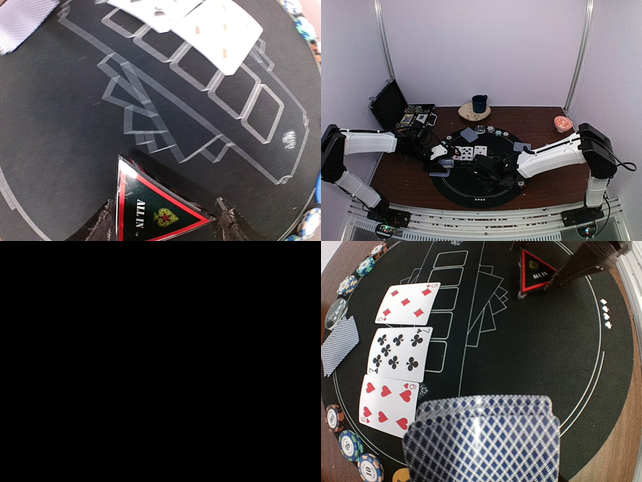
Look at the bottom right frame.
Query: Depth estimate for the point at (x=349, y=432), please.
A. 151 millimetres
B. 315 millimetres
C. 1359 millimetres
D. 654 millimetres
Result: A.
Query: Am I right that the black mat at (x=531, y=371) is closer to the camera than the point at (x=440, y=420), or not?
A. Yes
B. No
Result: B.
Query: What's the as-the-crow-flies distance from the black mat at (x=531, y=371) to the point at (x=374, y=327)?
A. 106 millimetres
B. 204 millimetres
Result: B.
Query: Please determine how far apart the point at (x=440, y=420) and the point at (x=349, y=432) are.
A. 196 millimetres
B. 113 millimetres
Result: A.
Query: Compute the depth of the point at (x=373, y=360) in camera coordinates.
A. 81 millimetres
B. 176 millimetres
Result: B.
